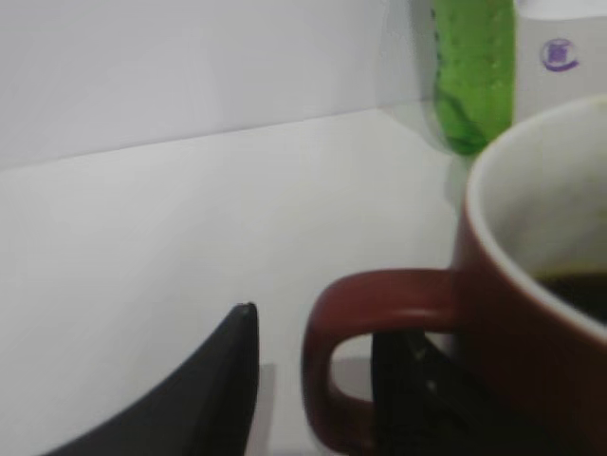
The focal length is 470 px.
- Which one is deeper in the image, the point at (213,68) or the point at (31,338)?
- When the point at (31,338) and the point at (213,68) are compared by camera distance, the farther is the point at (213,68).
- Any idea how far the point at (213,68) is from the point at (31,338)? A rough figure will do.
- distance from the point at (213,68) to the point at (31,338) is roughly 21 centimeters
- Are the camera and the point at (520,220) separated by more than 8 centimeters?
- Yep
